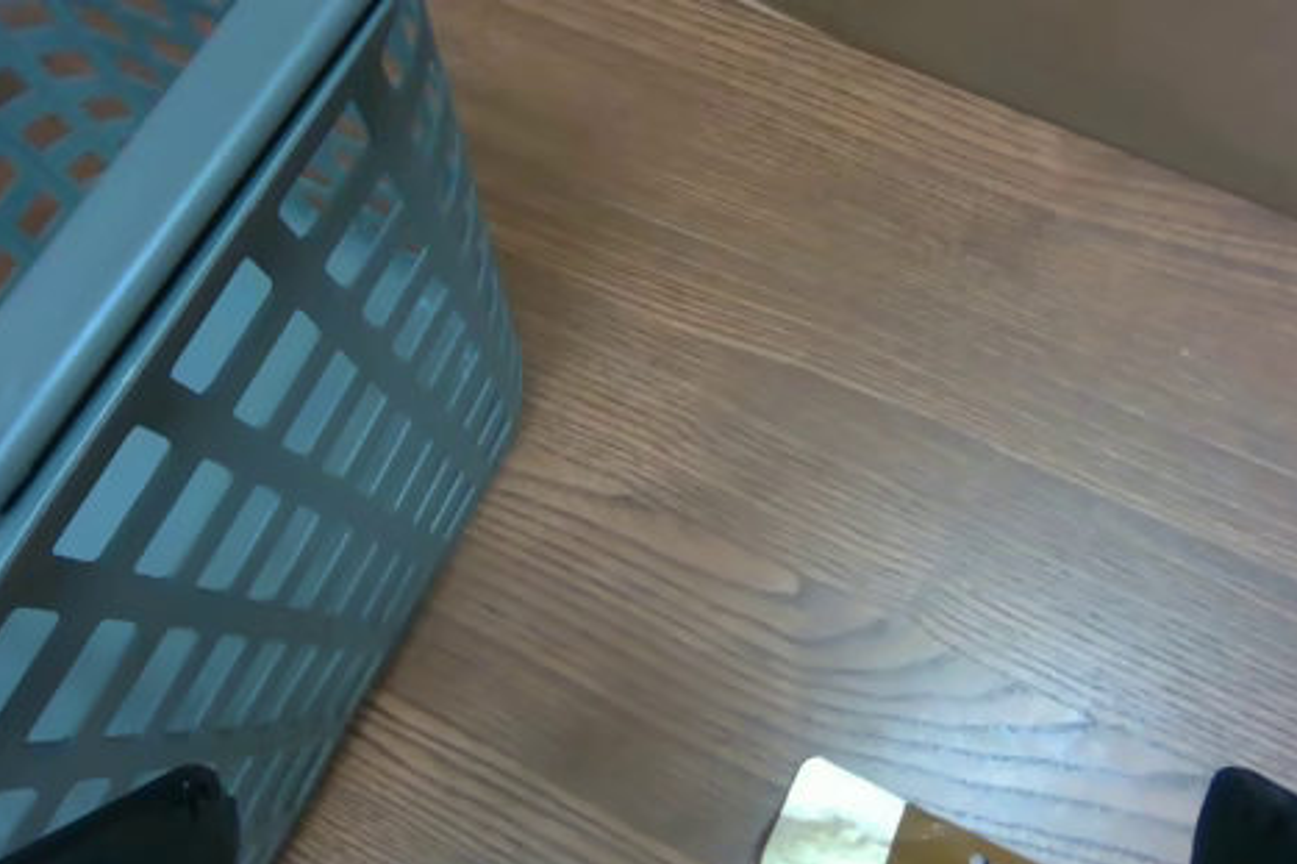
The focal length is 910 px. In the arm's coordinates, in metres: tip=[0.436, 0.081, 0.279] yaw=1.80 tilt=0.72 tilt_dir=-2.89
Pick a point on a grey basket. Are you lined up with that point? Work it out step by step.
Grey basket: at (154, 498)
Spot straight below the gripper: (713, 767)
Offset right in the image ≈ -0.112 m
Offset up in the image ≈ 0.055 m
Image right, in the arm's axes = (cos(yaw), sin(yaw)) = (cos(1.80), sin(1.80)) = (-0.227, 0.974)
Image up, in the arm's axes = (-sin(yaw), cos(yaw)) = (-0.974, -0.227)
Move = offset right · image right + offset up · image up = -0.112 · (-0.227, 0.974) + 0.055 · (-0.974, -0.227) = (-0.028, -0.122) m
Goal = tip + move = (0.436, 0.081) + (-0.028, -0.122) = (0.408, -0.041) m
Distance to move = √((-0.028)² + (-0.122)²) = 0.125 m
Lined up (within 0.02 m)? 0.125 ≥ 0.02, so no
